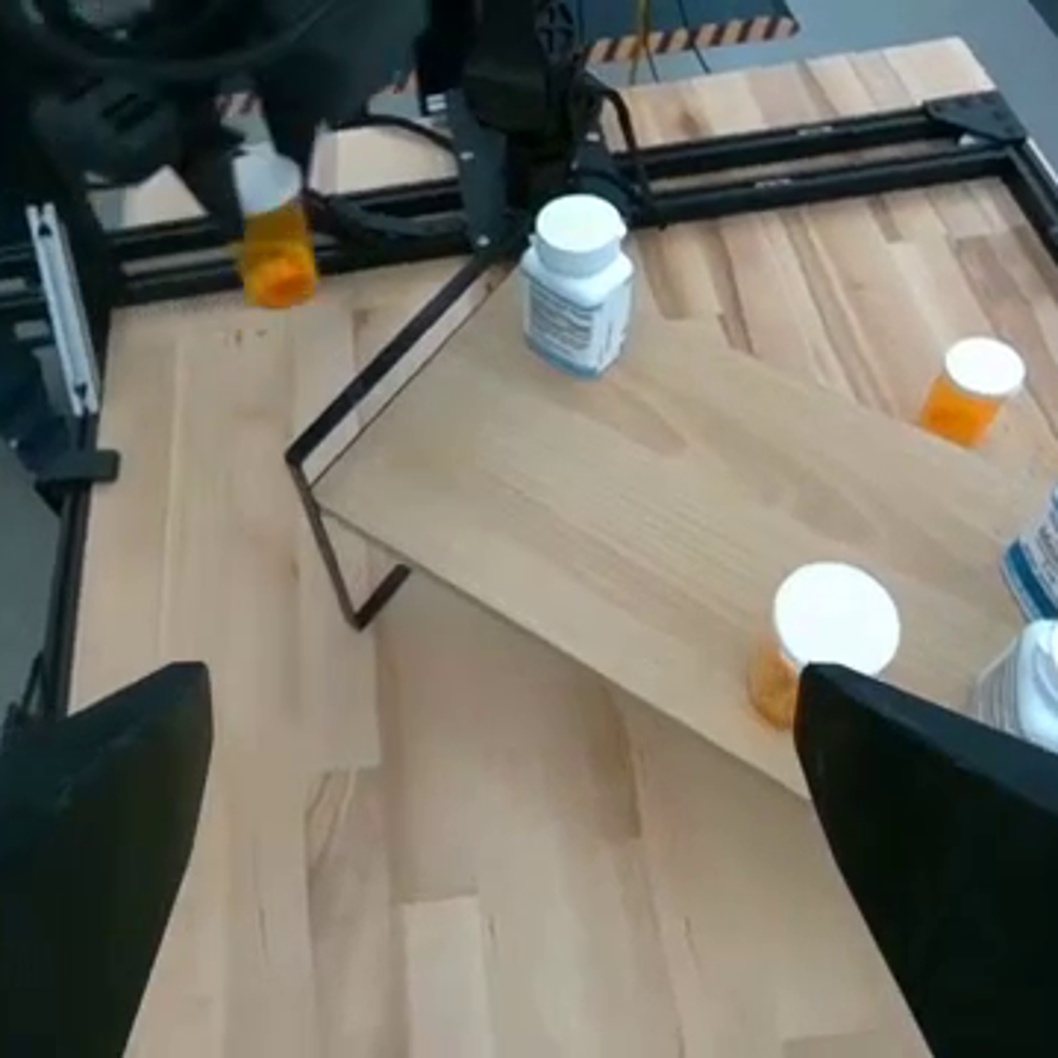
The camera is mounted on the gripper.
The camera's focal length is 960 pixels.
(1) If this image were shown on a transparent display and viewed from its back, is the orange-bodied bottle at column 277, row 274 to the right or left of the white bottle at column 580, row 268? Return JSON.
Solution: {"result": "right"}
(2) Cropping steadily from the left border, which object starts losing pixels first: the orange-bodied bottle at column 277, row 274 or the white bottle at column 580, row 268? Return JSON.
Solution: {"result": "the orange-bodied bottle"}
